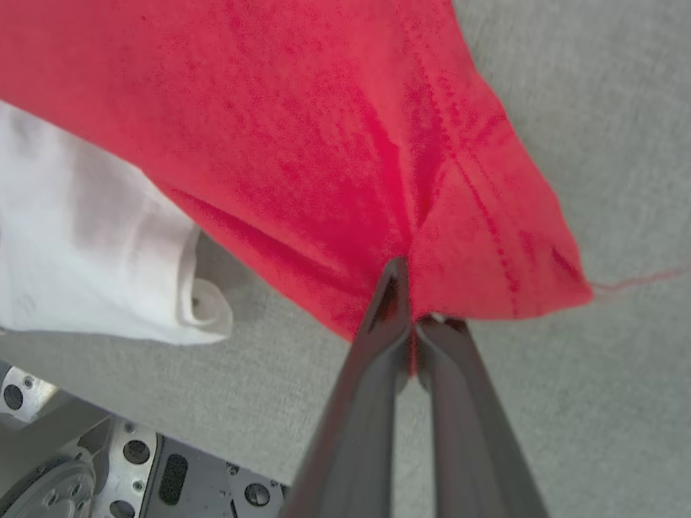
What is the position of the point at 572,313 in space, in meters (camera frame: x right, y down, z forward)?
(0.077, 0.019, 0.132)

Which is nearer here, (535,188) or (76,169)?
(535,188)

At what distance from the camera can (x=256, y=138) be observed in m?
0.142

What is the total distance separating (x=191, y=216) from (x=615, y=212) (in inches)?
5.49

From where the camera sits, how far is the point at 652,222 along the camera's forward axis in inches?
4.73

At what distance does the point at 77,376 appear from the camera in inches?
7.94

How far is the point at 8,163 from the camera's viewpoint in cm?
14.9

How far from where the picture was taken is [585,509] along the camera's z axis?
5.88 inches

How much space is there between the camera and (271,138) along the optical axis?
141 mm

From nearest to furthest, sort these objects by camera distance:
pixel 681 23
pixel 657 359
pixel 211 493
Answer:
pixel 681 23 < pixel 657 359 < pixel 211 493

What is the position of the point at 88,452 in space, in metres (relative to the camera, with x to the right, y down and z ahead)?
(-0.245, 0.186, 0.433)

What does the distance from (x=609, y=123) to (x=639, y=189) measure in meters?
0.023

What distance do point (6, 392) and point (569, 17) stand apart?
61.2 centimetres

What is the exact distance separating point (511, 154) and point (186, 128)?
10.8 centimetres

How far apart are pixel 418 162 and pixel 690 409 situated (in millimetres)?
131

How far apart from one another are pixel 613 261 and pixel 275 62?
129 millimetres

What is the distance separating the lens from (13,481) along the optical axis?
0.356m

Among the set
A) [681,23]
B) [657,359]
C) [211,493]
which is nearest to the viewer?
[681,23]

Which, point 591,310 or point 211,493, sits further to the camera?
point 211,493

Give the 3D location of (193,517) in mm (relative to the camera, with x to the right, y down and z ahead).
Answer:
(-158, 272, 462)

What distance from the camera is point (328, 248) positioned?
5.52 inches

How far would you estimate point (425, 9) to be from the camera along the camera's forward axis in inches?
4.75
